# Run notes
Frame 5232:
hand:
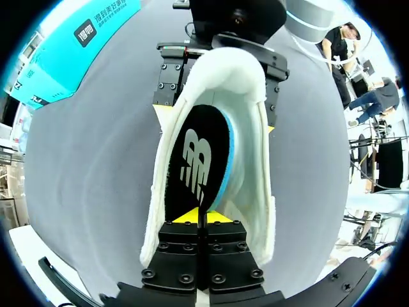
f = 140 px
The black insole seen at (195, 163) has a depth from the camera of 11cm.
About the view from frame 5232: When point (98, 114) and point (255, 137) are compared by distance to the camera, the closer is point (255, 137).
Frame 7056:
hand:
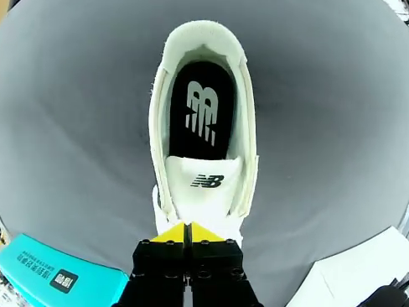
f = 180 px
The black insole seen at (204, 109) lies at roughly 16cm from the camera.
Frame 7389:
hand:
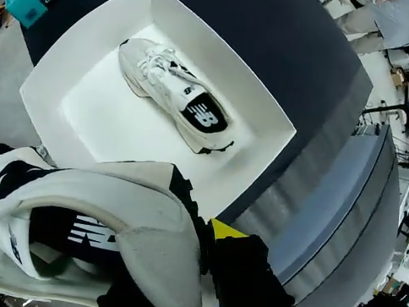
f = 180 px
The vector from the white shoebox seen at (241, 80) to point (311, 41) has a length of 40cm.
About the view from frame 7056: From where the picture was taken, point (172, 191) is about 13cm away.
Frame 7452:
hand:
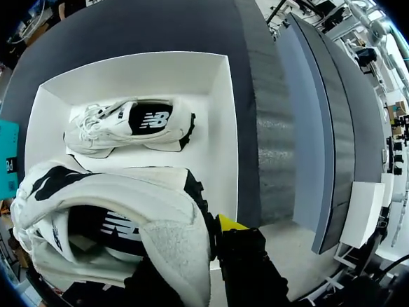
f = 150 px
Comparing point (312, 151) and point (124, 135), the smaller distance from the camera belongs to point (124, 135).
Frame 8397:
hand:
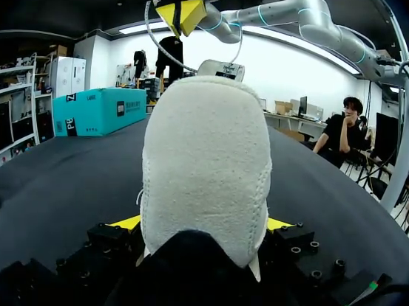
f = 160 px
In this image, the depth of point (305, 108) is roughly 260cm.
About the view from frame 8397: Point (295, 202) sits 18cm from the camera.
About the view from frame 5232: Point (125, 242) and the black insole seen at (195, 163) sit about 16cm from each other.
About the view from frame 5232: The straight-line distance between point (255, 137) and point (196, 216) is 7cm.
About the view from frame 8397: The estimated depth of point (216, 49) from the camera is 275cm.
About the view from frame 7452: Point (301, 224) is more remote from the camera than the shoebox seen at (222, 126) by 31cm.
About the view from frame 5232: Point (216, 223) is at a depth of 8cm.
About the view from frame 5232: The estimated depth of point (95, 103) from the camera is 16cm.
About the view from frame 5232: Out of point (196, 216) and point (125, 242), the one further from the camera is point (125, 242).
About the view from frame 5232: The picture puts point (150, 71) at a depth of 17cm.
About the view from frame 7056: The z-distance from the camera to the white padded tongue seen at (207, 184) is 13cm.
